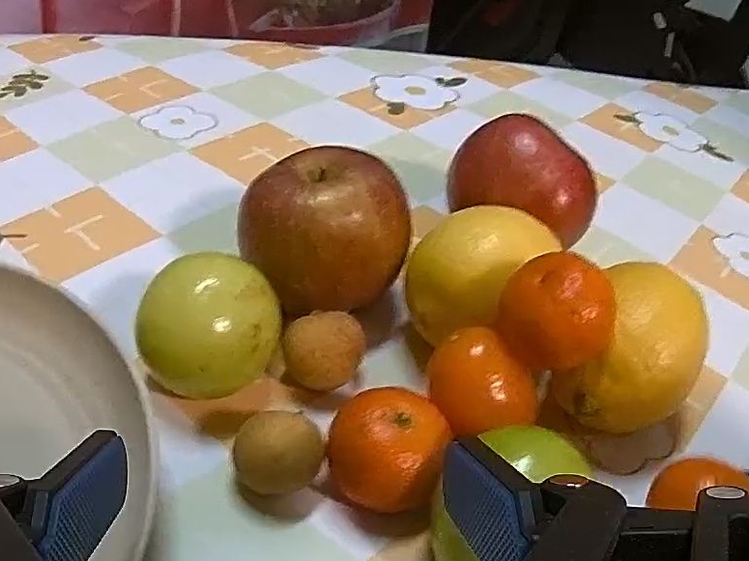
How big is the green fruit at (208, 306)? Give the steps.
Real size ≈ 4.7 cm
Edges: (208, 252), (208, 398)
Size in pixels = 398 - 252 = 146 px
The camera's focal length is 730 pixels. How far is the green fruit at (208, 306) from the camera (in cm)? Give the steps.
Depth = focal length · real size / size in pixels = 730 · 4.7 / 146 = 23.5 cm
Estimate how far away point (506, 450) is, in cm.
18.3
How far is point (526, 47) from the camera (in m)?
1.340
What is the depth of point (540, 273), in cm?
20.7
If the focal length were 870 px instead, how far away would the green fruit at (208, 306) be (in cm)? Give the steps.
Depth = focal length · real size / size in pixels = 870 · 4.7 / 146 = 28.0 cm
